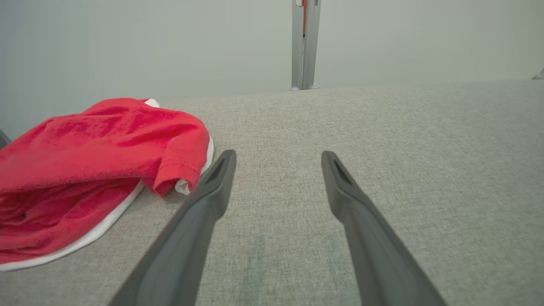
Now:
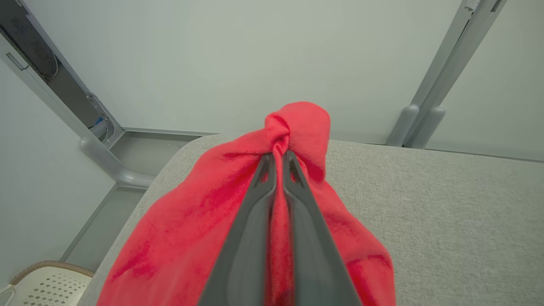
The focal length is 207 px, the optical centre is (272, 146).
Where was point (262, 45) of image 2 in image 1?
[152, 49]
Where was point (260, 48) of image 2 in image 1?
[151, 52]
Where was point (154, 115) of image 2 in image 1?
hidden
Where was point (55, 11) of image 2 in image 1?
out of view
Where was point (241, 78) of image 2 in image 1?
[141, 83]
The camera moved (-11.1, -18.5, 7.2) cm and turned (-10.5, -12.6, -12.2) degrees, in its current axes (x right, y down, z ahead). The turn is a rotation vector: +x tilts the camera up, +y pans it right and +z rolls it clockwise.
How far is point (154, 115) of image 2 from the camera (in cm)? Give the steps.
Same point in image 1: hidden, so can't triangulate
Depth by eye: about 70.9 cm
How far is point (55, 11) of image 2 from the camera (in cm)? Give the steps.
Same point in image 1: out of view, so can't triangulate
Depth by eye: about 48.6 cm
